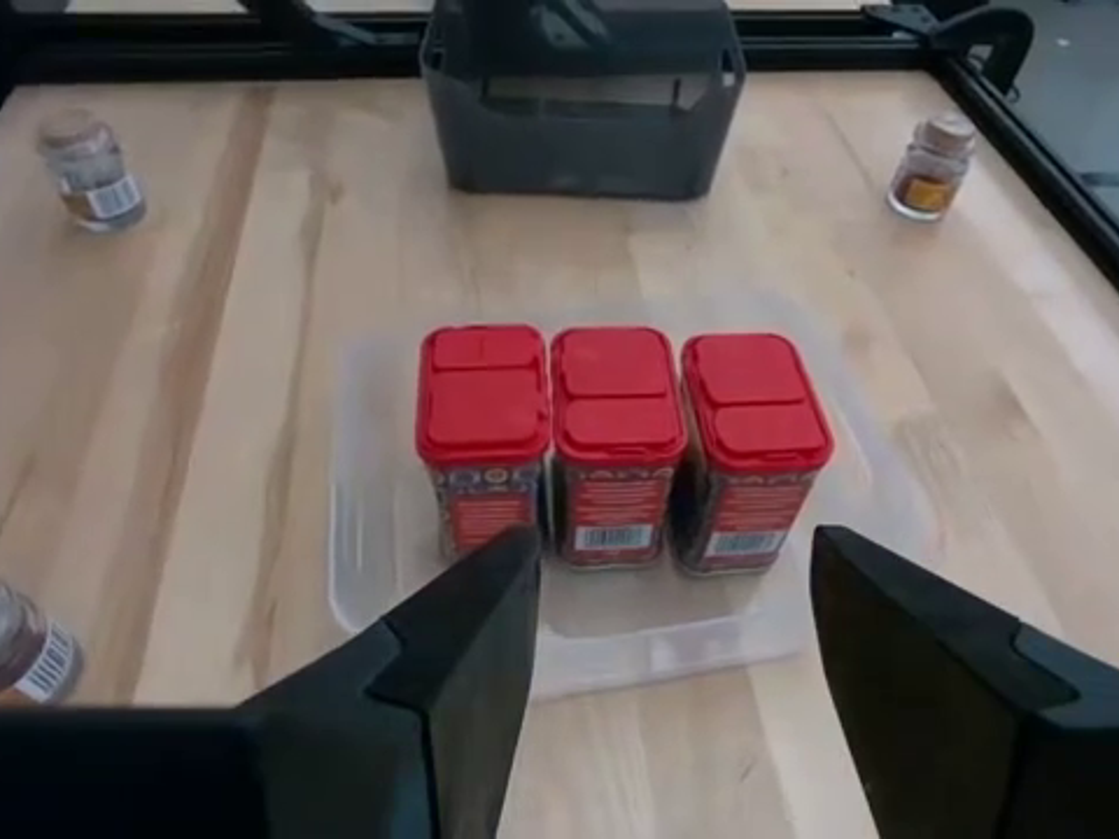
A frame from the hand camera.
Query: Depth to the red spice box at pixel column 763, row 434, please. Report lengths in cm. Digits only.
Result: 26.8
Query: Is the breadth of the red spice box at pixel column 763, row 434 smaller than 3.4 centimetres?
Result: no
Query: Does a 1.7 centimetres opening suffice to grasp the small round jar at pixel column 78, row 140 across its width?
Result: no
Query: Give the true size of the red spice box at pixel column 763, row 434 along its longest axis. Report lengths in cm. Digits only.
Result: 9.9
